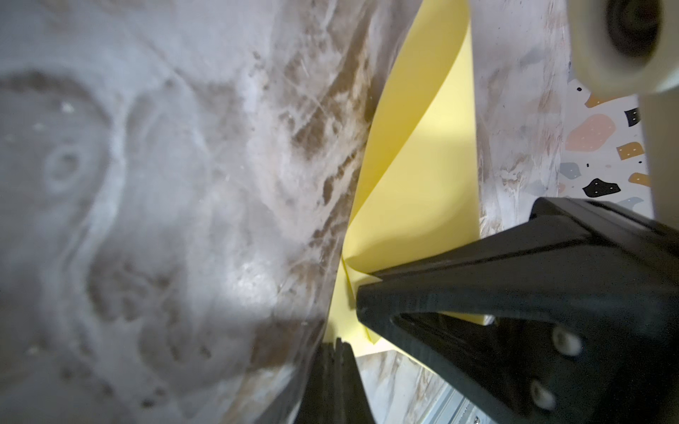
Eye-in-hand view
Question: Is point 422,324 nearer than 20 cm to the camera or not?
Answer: yes

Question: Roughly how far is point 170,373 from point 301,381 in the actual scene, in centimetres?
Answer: 4.7 cm

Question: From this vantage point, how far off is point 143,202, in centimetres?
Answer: 5.5 cm

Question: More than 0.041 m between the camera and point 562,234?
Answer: yes

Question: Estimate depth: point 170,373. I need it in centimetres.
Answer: 6.3 cm

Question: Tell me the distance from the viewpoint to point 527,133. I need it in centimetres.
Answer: 25.6 cm

